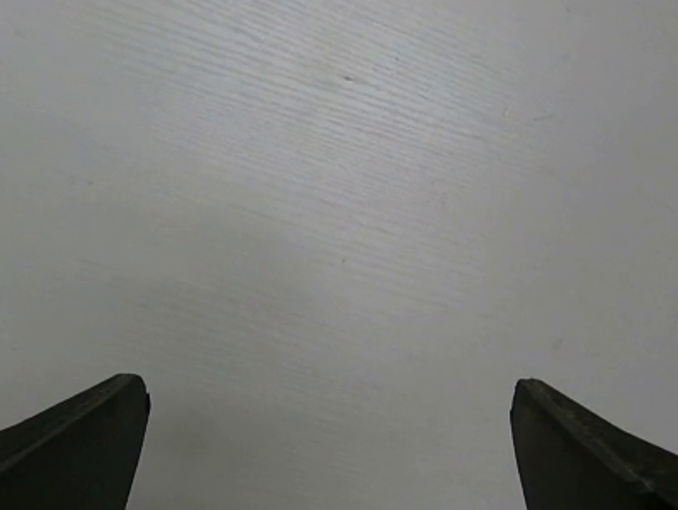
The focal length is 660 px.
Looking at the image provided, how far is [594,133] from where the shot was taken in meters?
0.337

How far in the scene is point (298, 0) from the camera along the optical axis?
1.024ft

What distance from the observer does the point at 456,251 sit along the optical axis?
32.9 centimetres

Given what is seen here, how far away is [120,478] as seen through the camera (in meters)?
0.133

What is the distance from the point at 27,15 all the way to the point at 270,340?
6.97 inches

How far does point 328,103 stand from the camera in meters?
0.316

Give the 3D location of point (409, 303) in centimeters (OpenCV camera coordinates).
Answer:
(3.5, 2.4, 32.6)

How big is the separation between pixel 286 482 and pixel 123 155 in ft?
0.568

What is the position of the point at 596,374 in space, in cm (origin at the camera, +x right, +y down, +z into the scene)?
(13.7, 6.3, 34.3)

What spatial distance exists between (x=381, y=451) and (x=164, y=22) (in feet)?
0.742

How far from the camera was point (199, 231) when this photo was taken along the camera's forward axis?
1.015 ft

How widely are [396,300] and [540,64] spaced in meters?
0.136

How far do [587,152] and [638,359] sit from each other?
11.3 cm

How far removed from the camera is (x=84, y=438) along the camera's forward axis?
0.116m

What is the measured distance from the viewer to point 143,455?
30.9cm

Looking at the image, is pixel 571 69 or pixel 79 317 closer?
pixel 79 317

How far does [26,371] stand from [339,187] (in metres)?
0.168

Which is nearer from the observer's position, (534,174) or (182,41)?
(182,41)

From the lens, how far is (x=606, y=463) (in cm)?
9.1

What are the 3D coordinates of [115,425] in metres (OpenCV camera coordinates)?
(-0.045, 0.034, 0.131)

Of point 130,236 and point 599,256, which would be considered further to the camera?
point 599,256
